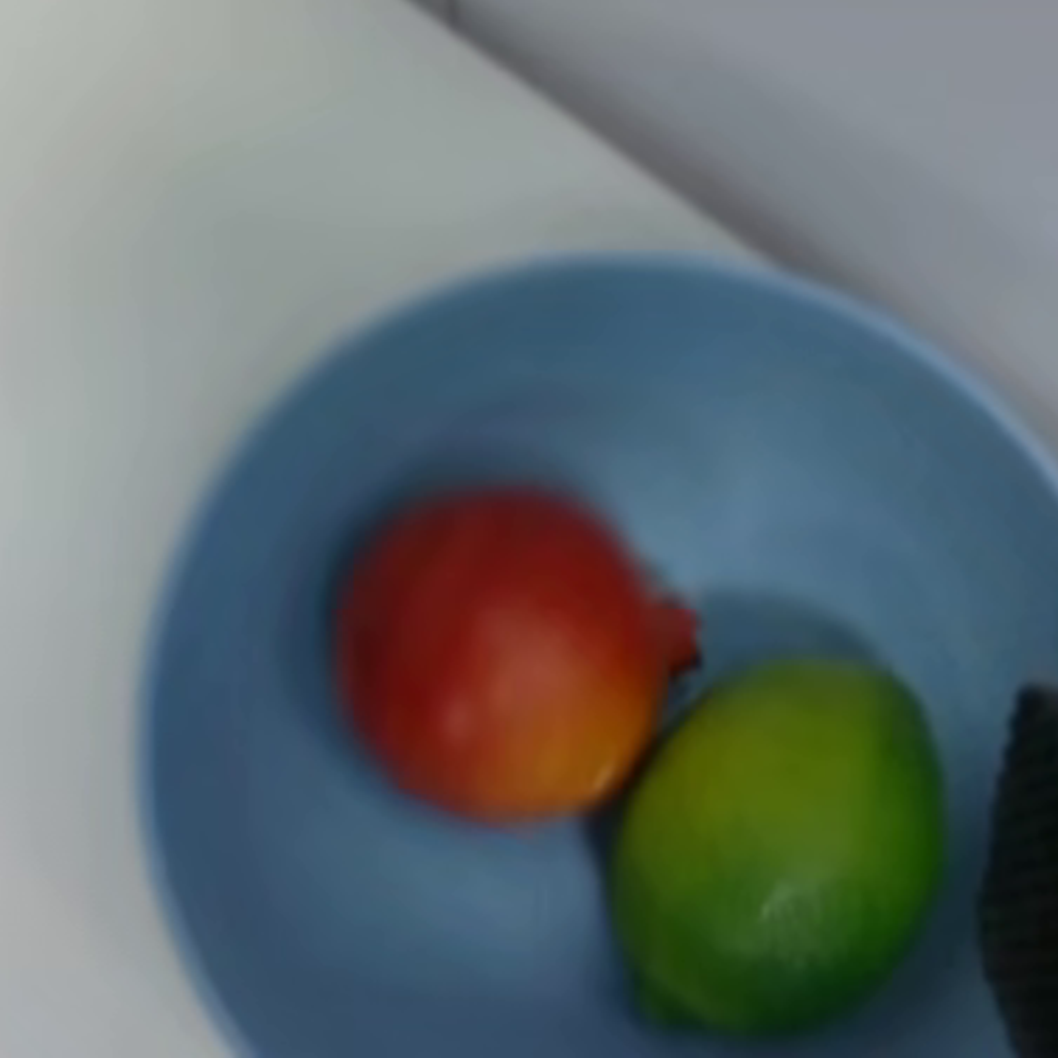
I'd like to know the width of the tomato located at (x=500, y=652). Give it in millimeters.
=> 80 millimeters.
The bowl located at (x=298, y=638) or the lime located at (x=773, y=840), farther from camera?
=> The bowl.
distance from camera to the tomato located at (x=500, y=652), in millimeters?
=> 374 millimeters.
